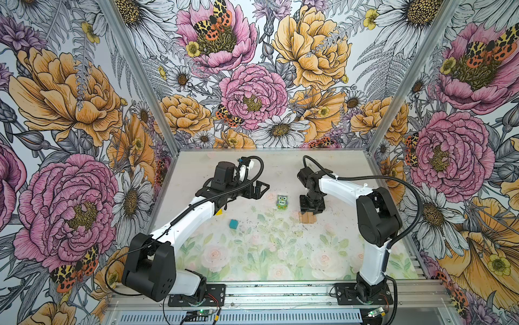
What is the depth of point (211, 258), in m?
0.842
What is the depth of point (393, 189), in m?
1.083
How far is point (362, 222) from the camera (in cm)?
54.3
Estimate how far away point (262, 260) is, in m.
0.837
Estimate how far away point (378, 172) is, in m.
1.193
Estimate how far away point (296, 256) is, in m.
0.849
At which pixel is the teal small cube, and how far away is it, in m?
(233, 223), 0.941 m
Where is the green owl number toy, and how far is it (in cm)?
(281, 201), 99.6 cm
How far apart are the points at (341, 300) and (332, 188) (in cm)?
42.5
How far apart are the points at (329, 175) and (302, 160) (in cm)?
20.9
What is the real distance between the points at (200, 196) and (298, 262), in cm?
49.8
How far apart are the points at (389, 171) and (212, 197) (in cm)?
98.5
